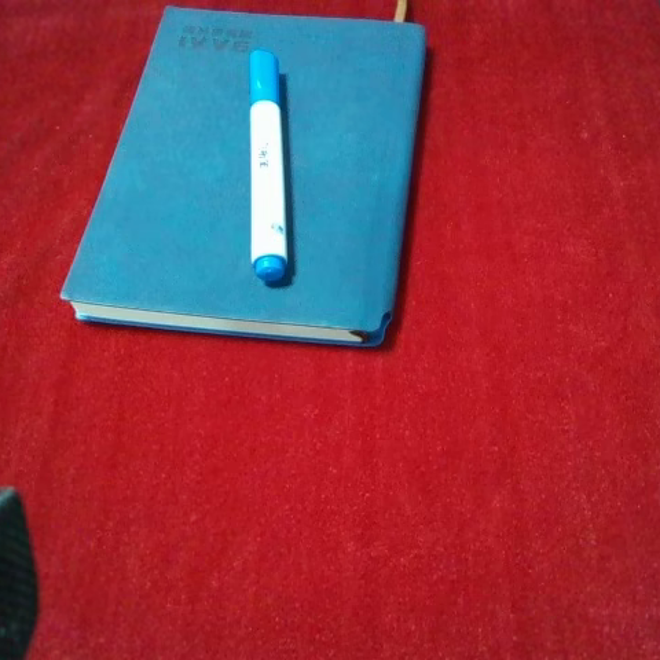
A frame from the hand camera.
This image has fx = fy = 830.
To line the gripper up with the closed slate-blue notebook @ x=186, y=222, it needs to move 8 centimetres left.
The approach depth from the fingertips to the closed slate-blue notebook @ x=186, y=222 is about 29 centimetres.
